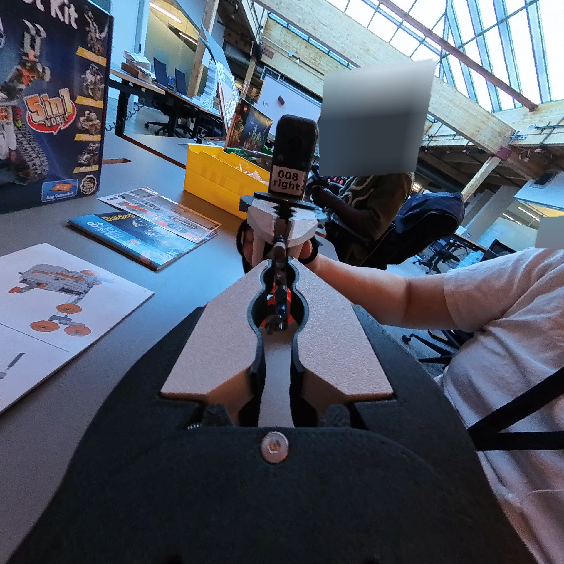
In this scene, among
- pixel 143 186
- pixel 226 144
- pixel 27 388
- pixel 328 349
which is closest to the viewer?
pixel 328 349

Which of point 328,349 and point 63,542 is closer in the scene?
point 63,542

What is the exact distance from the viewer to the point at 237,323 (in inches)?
3.43

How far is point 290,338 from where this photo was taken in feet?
1.032

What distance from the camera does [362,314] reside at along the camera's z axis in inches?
3.59

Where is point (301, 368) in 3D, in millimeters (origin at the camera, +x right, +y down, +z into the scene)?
(6, 26, 71)

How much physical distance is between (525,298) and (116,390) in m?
0.432

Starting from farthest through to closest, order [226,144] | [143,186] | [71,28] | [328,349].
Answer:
[226,144], [143,186], [71,28], [328,349]

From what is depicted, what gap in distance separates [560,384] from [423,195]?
1.322 m

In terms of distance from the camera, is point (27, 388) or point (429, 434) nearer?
point (429, 434)

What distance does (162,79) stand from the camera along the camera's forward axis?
151.76 inches

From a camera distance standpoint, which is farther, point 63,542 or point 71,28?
point 71,28

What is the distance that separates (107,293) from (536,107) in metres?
7.854

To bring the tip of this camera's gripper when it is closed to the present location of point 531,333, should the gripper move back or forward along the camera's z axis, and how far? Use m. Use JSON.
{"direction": "forward", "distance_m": 0.120}

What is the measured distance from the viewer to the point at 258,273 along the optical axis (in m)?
0.116

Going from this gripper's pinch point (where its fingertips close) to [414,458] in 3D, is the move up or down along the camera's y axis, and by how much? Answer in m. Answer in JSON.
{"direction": "down", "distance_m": 0.050}

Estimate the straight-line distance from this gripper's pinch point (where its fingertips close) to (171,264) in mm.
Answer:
231

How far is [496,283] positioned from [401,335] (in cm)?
199.8

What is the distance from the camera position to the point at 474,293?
0.358 metres

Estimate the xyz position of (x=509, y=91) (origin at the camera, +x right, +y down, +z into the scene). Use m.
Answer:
(4.473, -3.756, 4.658)

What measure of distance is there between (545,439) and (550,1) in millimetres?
7085

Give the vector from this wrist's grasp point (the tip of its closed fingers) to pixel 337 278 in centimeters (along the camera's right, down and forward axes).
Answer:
(8.8, 0.9, 22.3)

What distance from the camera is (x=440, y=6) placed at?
4798 millimetres

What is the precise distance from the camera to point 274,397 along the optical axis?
232 mm

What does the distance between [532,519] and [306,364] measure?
1.018 feet

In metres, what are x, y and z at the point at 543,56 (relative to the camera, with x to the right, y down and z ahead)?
(4.764, -4.107, 4.305)

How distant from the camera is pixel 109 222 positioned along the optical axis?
0.330 m
